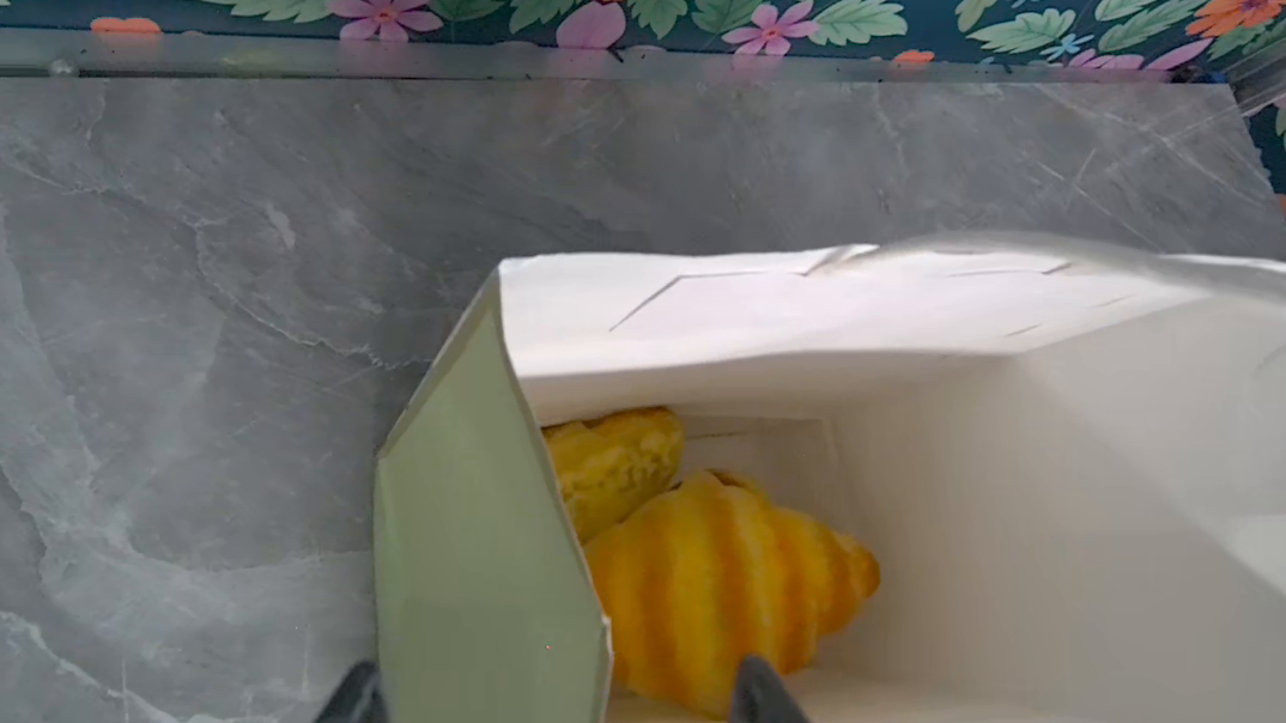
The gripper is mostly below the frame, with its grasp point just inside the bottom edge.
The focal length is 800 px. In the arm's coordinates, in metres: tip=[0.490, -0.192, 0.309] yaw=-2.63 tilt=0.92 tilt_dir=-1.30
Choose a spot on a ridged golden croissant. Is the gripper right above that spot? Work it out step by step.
Ridged golden croissant: at (727, 576)
Where the gripper would land: (359, 651)
Gap right in the picture ≈ 0.120 m
Gap up in the picture ≈ 0.023 m
Picture right, in the arm's axes = (cos(yaw), sin(yaw)) = (cos(-2.63), sin(-2.63)) = (-0.872, -0.490)
Picture up, in the arm's axes = (-sin(yaw), cos(yaw)) = (0.490, -0.872)
Move = gap right * picture right + gap up * picture up = 0.120 * (-0.872, -0.490) + 0.023 * (0.490, -0.872) = (-0.093, -0.079) m
Goal = tip + move = (0.490, -0.192) + (-0.093, -0.079) = (0.397, -0.271) m
Length of the move = sqrt((-0.093)^2 + (-0.079)^2) = 0.122 m
Lined up (within 0.02 m)? 0.122 >= 0.02, so no
